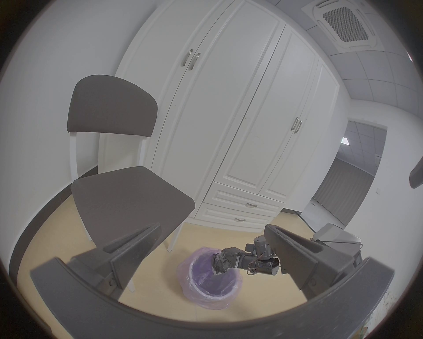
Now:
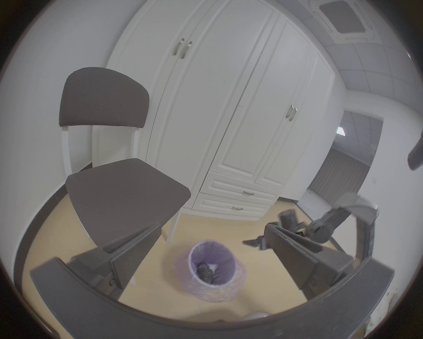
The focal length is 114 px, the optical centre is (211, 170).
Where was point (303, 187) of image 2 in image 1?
[307, 198]
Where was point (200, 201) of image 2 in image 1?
[203, 211]
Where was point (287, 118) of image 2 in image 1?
[292, 131]
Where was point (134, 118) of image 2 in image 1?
[142, 127]
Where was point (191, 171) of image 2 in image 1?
[196, 181]
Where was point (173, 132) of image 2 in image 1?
[179, 142]
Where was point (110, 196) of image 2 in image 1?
[116, 205]
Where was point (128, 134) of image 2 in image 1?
[135, 142]
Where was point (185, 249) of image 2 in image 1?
[186, 258]
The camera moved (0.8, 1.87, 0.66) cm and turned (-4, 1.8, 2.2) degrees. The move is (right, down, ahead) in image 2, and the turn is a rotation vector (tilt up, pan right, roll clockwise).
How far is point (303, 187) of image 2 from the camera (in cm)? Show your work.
In image 1: (307, 198)
Lens distortion: too large to triangulate
Estimated depth: about 202.4 cm
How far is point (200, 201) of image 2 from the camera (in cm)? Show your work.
In image 1: (203, 211)
Lens distortion: small
With the camera's turn undone = (203, 211) rotated by (4, -1.8, -2.2) degrees = (201, 203)
Disparity in y = 203 - 201 = 2 px, too small to triangulate
Estimated depth: about 86.9 cm
